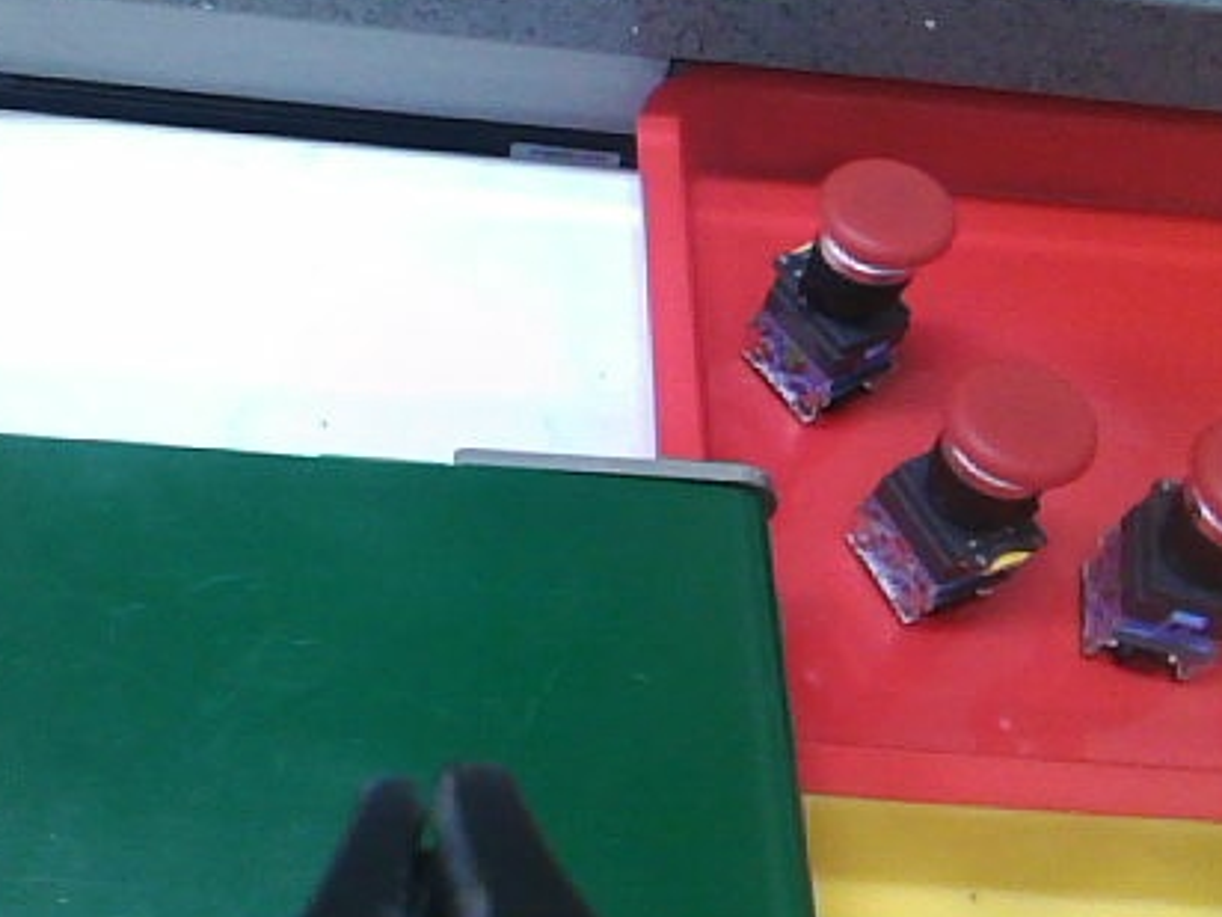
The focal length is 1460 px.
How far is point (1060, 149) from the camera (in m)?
0.484
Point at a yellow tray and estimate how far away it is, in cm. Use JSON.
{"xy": [941, 897], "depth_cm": 37.1}
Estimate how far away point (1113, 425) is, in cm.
45.9
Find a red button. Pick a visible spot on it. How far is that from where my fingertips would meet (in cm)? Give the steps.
Where the fingertips would meet: pixel (458, 892), depth: about 11.7 cm
Red button: pixel (1018, 428), depth: about 35.8 cm
Forward = object depth - fingertip depth = 35.8 - 11.7 = 24.1 cm
Right of the fingertips: about 14.3 cm
Down from the fingertips: about -4.7 cm
Distance = sqrt(forward^2 + right^2 + down^2) = sqrt(24.1^2 + 14.3^2 + (-4.7)^2) = 28.4 cm
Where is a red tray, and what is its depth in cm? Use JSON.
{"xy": [1184, 259], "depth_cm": 50.0}
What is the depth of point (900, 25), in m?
0.439
